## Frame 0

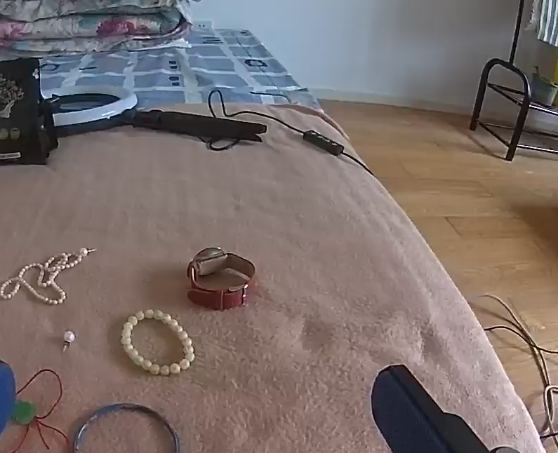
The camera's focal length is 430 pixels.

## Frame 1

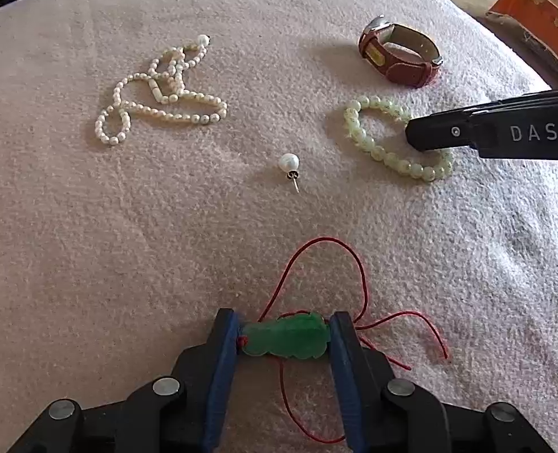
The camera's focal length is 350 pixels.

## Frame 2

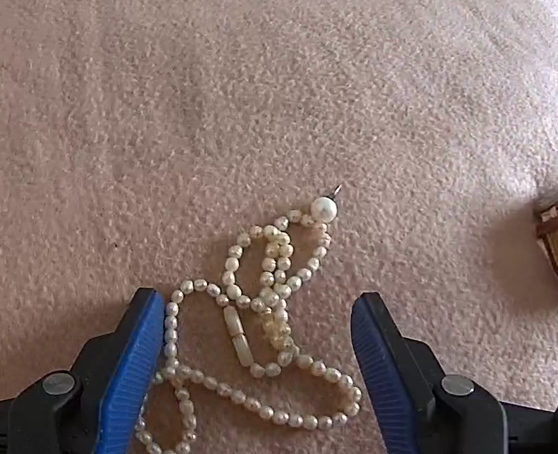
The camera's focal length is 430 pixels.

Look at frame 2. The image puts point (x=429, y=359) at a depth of 3.5 in.
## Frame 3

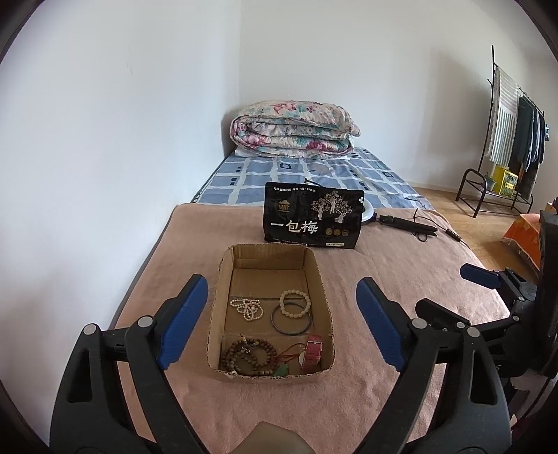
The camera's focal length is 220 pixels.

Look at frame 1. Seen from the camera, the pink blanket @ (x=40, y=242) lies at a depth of 4.7 in.
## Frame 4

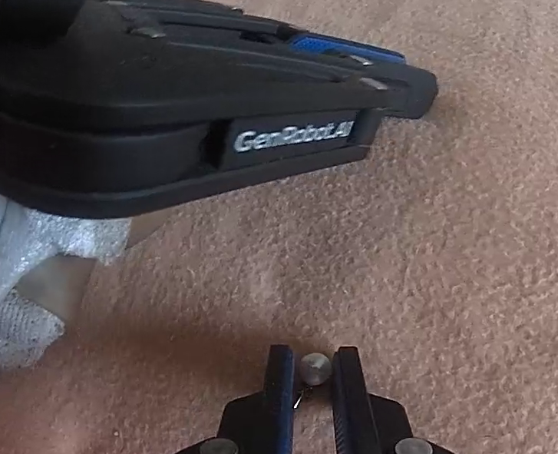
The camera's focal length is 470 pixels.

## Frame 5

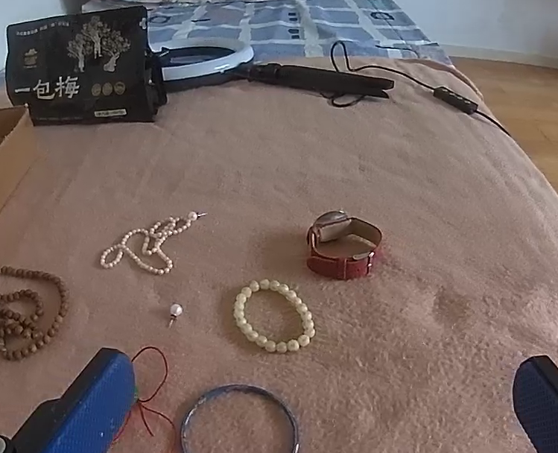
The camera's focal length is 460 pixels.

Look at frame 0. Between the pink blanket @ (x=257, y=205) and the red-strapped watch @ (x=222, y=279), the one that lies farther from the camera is the pink blanket.
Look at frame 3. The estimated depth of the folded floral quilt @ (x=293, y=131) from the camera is 44.7 in.
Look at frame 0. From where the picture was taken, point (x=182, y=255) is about 16.1 in away.
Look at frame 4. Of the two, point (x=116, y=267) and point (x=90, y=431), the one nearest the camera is point (x=90, y=431).
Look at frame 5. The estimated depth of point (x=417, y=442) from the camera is 9.5 in.
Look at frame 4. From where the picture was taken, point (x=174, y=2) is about 5.4 in away.
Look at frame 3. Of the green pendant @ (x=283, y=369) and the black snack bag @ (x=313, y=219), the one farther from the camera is the black snack bag.
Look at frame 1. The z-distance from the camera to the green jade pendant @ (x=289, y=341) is 4.5 in.
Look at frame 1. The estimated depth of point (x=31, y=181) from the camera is 5.2 in.
